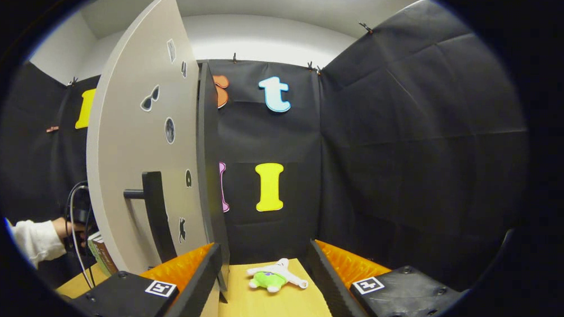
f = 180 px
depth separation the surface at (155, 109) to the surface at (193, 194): 17.6 centimetres
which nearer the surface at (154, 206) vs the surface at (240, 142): the surface at (154, 206)
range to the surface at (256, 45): 107.0 centimetres
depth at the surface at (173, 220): 22.1 centimetres
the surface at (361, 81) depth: 74.8 centimetres
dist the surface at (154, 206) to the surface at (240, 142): 85.5 centimetres
